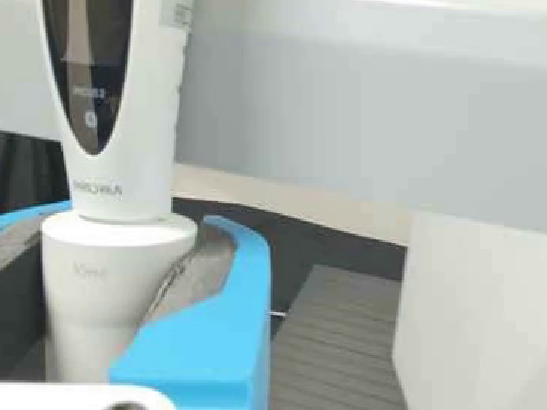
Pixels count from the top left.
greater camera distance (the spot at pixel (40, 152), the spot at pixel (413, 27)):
The spot at pixel (40, 152)
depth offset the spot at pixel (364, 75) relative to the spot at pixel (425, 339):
-28 cm
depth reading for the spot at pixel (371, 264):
100 cm
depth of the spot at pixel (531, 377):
28 cm
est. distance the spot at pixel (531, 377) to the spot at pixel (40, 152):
101 cm
